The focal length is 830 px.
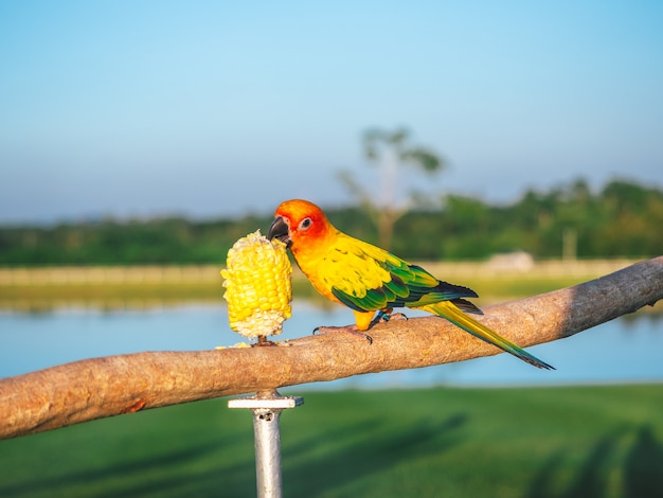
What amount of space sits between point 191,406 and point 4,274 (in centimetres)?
1961

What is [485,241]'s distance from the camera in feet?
98.5

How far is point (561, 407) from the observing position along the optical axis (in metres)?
8.49

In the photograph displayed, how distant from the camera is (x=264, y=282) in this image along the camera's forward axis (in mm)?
2090

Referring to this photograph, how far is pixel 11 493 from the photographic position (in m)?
5.96

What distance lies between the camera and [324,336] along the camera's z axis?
2291mm

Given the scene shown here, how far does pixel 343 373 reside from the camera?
7.43 feet

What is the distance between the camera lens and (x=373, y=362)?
7.65ft

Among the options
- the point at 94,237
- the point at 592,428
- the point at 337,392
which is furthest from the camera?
the point at 94,237

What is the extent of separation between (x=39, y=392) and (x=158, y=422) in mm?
6915

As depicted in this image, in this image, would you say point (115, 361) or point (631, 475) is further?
point (631, 475)

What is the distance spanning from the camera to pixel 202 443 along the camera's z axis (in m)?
7.36

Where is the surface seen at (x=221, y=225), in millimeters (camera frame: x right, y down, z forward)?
(-4465, -971, 33875)

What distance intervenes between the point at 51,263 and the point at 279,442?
106 ft

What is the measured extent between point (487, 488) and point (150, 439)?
325 centimetres

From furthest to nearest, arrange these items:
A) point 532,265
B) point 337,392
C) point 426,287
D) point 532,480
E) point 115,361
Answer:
point 532,265 > point 337,392 > point 532,480 > point 426,287 > point 115,361

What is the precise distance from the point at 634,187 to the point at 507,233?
7465 millimetres

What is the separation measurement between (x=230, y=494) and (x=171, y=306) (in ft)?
51.2

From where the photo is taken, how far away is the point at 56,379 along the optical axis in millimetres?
1693

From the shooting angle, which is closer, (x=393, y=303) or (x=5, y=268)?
(x=393, y=303)

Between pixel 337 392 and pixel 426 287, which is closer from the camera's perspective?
pixel 426 287

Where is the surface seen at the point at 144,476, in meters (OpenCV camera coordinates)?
(-1.42, 1.72, 6.30)

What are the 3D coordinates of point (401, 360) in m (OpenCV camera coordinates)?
(0.21, 0.33, 2.42)
